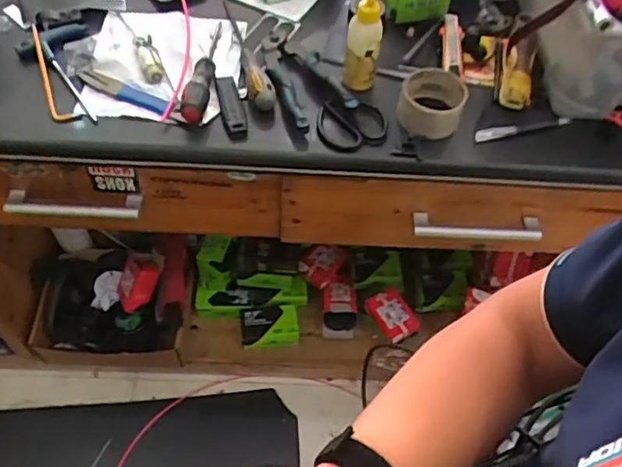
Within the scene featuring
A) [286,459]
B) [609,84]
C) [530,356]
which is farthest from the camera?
[286,459]

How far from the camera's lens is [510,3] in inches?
38.76

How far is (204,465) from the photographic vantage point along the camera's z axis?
1.343m

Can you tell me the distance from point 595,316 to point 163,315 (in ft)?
3.608

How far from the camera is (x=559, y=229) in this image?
2.929 ft

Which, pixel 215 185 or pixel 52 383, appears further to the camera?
pixel 52 383

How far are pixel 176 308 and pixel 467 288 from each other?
66.4cm

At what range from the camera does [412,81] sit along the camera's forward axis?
80.1cm

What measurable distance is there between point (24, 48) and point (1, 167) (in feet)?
0.516

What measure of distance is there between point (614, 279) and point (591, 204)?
58.7 centimetres

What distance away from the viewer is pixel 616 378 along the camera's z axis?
0.973 ft

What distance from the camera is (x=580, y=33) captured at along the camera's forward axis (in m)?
0.896

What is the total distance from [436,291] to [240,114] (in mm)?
817

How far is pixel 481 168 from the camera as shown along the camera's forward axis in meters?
0.772

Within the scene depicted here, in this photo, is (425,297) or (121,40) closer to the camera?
(121,40)

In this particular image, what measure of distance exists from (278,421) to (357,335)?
27.6cm

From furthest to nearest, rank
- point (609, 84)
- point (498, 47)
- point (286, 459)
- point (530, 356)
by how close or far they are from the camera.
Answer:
1. point (286, 459)
2. point (498, 47)
3. point (609, 84)
4. point (530, 356)

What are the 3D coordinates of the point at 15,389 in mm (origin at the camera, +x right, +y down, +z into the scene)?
(-706, 373, 1432)

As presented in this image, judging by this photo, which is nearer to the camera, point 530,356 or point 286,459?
point 530,356

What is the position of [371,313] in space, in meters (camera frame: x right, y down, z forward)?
(0.141, 0.188, 1.397)

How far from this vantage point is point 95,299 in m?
1.386

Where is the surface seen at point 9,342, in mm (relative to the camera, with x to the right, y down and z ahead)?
(-654, 236, 1306)

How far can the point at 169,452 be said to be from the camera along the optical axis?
134.7 centimetres
